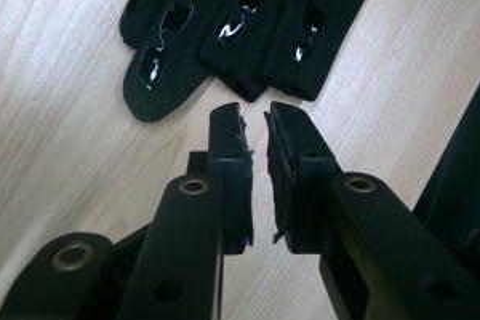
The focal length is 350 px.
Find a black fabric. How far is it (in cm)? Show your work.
Pixel: (240, 13)
Edge pixels: (122, 34), (344, 34)
Apparent size = 344 - 122 = 222 px
Real size ≈ 10.5 cm
Distance from the camera = focal length · real size / apparent size = 350 · 10.5 / 222 = 16.6 cm
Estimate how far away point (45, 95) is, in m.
0.16
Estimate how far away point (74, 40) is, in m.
0.16
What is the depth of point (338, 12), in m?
0.17
